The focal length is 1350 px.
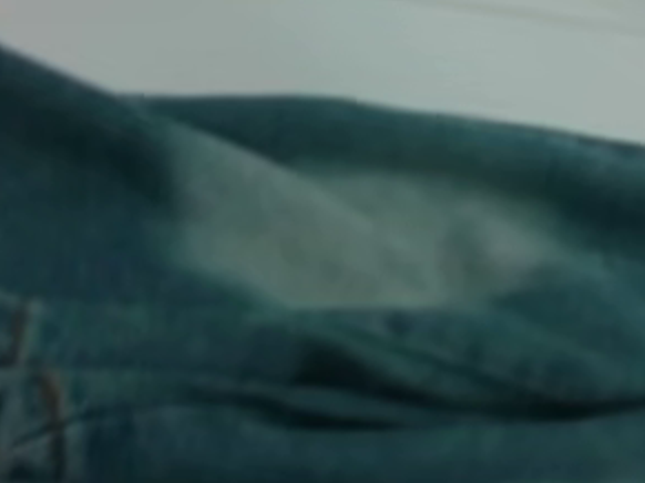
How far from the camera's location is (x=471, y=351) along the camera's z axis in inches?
13.80

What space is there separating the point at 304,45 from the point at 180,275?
0.21 meters

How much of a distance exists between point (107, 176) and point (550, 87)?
0.32m

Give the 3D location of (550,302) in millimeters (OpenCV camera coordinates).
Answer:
(67, 18, 402)

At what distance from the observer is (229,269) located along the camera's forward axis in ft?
1.26

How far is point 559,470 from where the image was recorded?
358 millimetres

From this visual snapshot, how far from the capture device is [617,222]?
1.616ft

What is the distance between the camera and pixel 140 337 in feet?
0.94

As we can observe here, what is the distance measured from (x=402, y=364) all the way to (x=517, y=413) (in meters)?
0.05

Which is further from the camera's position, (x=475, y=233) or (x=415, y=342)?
(x=475, y=233)

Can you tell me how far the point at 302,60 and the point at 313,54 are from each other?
0.51 inches

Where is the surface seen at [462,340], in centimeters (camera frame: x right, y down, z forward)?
(3.6, 2.5, 35.0)

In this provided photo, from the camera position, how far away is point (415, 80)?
579mm

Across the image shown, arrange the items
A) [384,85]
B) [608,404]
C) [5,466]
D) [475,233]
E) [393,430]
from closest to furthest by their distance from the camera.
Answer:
[5,466], [393,430], [608,404], [475,233], [384,85]

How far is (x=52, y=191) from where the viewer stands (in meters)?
0.37

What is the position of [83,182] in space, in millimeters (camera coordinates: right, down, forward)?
(-68, -17, 380)

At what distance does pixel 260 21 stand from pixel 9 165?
0.21 meters

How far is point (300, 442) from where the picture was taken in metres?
0.30

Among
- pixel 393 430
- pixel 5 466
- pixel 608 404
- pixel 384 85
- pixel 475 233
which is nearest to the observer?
pixel 5 466

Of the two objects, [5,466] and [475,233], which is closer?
[5,466]

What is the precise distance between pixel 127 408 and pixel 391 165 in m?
0.21

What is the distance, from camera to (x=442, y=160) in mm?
473

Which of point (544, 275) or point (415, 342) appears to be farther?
point (544, 275)
